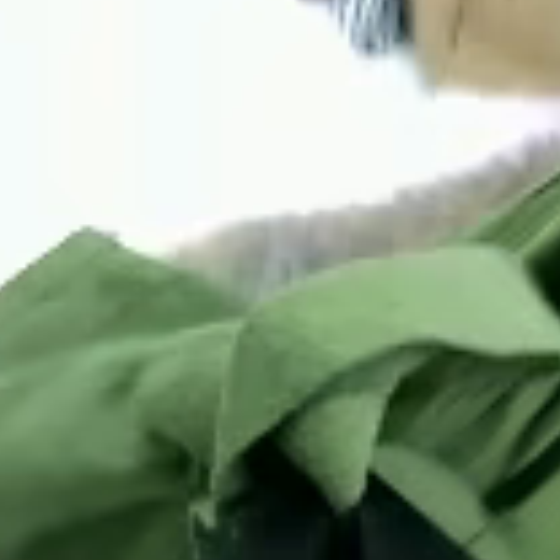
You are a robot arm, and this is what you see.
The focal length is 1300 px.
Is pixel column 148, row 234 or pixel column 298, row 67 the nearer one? It looks like pixel column 148, row 234 is nearer.
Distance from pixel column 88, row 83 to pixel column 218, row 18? About 139 mm apart.
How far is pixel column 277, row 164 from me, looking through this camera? Maybe 940 mm.
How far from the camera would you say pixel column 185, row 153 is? 927 mm.
